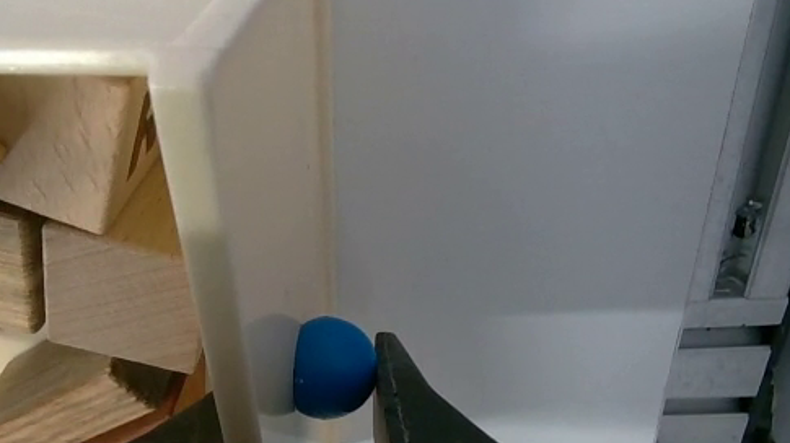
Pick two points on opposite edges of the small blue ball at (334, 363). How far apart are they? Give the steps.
Physical size ~ 1.9 cm
Endpoints: (334, 318), (334, 417)
Apparent size = 417 - 318 = 99 px
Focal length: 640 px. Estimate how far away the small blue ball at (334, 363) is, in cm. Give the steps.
Distance from the camera = focal length * physical size / apparent size = 640 * 1.9 / 99 = 12.3 cm
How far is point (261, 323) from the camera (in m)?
0.084
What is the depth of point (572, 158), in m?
0.129
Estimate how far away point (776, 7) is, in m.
0.119
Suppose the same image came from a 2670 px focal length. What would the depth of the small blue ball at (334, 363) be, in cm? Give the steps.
Distance from the camera = focal length * physical size / apparent size = 2670 * 1.9 / 99 = 51.2 cm
